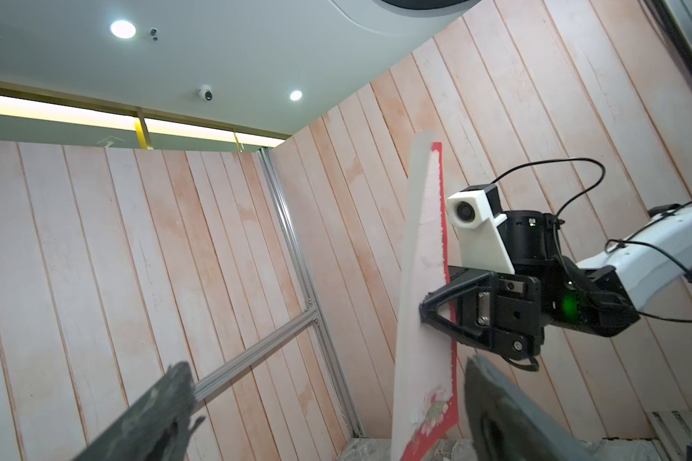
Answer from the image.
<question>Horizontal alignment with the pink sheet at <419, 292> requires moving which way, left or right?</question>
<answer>Right</answer>
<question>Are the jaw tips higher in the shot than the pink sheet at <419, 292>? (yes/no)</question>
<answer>No</answer>
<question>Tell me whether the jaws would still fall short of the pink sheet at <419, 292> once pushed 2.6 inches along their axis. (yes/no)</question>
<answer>Yes</answer>
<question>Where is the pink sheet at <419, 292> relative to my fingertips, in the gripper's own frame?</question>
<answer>2.8 inches to the right, 3.2 inches down, 4.7 inches forward</answer>
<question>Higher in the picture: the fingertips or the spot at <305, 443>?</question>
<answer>The fingertips</answer>
